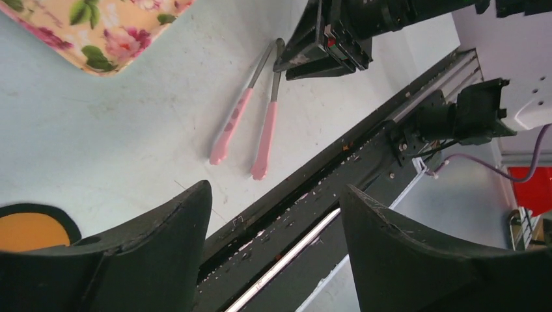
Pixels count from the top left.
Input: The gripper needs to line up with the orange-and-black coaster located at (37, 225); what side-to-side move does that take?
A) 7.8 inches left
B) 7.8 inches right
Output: A
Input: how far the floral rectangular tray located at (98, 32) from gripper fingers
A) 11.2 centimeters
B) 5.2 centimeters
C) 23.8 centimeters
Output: C
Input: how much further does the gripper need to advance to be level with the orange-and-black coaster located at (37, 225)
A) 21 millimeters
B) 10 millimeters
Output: A
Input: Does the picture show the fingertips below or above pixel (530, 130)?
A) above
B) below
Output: B
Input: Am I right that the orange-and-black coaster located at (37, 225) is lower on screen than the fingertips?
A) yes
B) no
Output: A
